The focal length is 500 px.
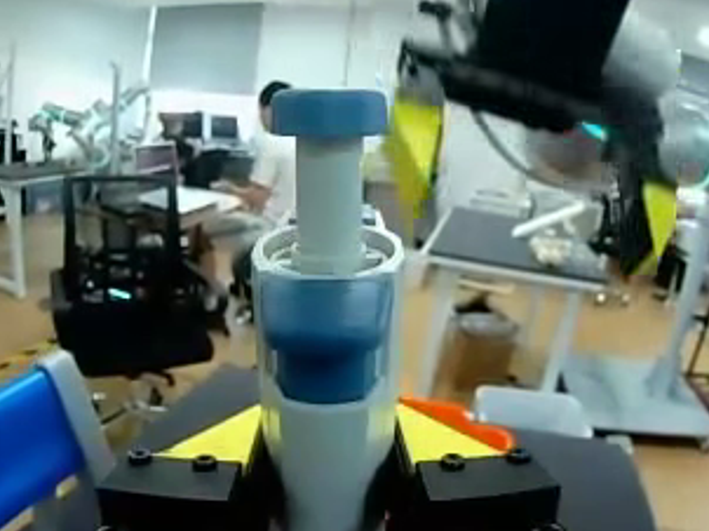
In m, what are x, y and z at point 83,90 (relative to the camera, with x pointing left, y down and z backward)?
(3.177, -2.012, -4.965)

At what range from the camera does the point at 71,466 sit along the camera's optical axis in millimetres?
254

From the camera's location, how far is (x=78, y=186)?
1462 millimetres

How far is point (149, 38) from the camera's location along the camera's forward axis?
18.379ft

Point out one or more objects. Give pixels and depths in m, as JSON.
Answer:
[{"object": "pipette", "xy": [325, 344], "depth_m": 0.070}]

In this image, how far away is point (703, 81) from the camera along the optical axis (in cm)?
430.8

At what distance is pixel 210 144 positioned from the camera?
539.3 cm

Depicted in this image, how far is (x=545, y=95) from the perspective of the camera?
22.8 cm

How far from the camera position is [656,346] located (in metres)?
3.058

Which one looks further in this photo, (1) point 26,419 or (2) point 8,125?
(2) point 8,125

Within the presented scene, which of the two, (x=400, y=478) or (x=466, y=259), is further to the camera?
(x=466, y=259)

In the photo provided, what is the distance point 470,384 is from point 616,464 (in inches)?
70.11

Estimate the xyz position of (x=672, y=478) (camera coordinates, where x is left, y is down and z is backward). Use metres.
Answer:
(-1.349, 0.926, -1.658)

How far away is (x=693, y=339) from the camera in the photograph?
10.250 ft

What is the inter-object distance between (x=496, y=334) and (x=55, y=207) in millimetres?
4519

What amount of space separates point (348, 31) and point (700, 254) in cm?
437.2

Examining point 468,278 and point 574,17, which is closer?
point 574,17

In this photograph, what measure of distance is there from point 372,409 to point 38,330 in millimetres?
2771
